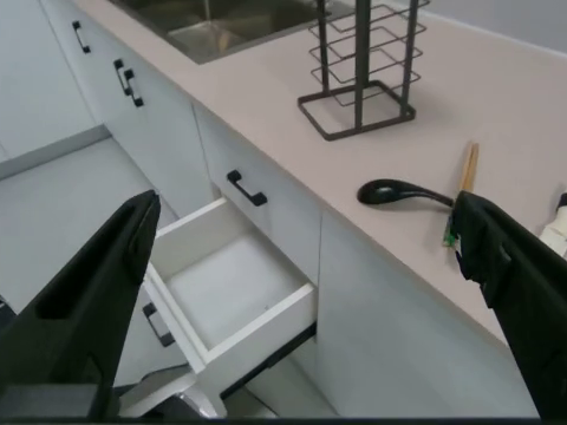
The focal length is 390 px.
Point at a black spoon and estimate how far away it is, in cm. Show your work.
Position in the image: (383, 190)
Opposite edges: (358, 191), (440, 194)
Span in the image = sqrt((440 - 358)**2 + (194 - 191)**2) = 82 px
True span ~ 9.1 cm
Distance from the camera = focal length * true span / span in the image = 390 * 9.1 / 82 = 43.3 cm
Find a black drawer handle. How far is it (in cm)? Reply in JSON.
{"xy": [256, 198], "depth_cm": 65.6}
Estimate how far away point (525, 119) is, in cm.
57.0
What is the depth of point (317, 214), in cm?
51.2
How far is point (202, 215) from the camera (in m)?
0.86
